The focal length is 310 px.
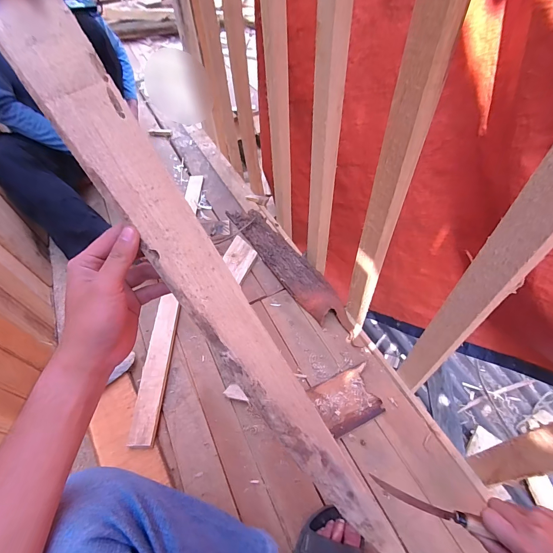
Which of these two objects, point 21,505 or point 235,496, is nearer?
point 21,505

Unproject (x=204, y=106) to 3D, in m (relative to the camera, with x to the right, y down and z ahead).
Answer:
(-0.298, -0.681, 1.312)

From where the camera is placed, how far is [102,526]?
0.834 feet

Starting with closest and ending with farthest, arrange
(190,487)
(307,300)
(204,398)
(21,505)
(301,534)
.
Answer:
(21,505) < (301,534) < (190,487) < (204,398) < (307,300)

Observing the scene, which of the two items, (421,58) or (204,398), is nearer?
(421,58)

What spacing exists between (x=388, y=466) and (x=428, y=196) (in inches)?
30.88

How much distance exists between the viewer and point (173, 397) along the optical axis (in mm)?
706

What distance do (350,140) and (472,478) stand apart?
905 millimetres

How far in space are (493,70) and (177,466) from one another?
1108 millimetres

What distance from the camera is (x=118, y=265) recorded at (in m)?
0.263

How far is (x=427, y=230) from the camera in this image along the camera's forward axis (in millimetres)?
1063

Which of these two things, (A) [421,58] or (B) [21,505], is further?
(A) [421,58]

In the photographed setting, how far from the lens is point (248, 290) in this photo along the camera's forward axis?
2.884 ft

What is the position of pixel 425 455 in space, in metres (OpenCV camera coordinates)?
(0.294, 0.357, 0.611)

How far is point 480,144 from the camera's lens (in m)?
0.852

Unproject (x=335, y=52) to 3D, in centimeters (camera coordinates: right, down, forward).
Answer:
(9.2, -35.2, 52.9)

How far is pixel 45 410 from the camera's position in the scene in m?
0.235

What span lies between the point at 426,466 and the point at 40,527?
2.079ft

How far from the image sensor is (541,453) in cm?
43.4

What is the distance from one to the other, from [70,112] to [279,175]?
696 millimetres

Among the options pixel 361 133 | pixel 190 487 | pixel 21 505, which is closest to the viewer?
pixel 21 505

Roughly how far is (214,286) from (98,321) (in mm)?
108

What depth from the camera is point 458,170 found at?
0.923 meters
